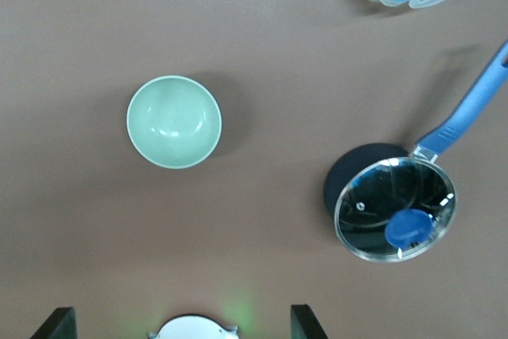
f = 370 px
In the image, to point at the green bowl near (x=173, y=116), up or down for the end effector?
Answer:
Up
Find the depth of the green bowl near (x=173, y=116). No need to be exact. Write numbers in words.
Answer:
Fifty-six centimetres
In which direction and by how much should the end effector translate sideways to align with the green bowl near (x=173, y=116)? No need to be exact. Write numbers in words.
Answer:
Left by four centimetres
